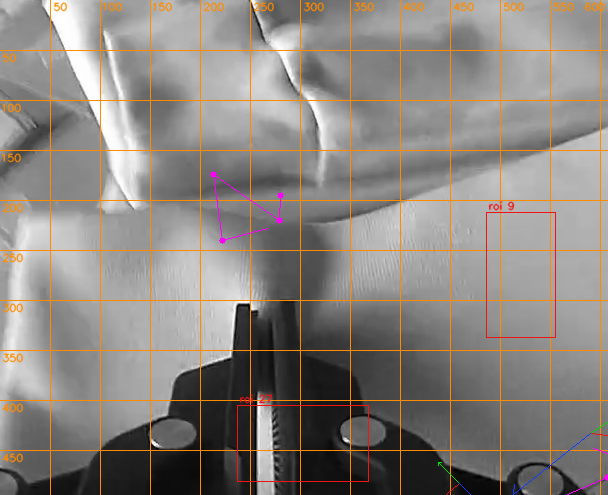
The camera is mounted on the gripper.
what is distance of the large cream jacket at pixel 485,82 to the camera 222 mm
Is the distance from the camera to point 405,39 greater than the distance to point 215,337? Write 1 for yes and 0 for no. 1
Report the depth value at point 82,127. 235 mm
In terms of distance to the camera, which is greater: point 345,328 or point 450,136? Point 450,136
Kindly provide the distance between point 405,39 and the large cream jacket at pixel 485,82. 39 mm
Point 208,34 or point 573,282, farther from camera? Point 208,34
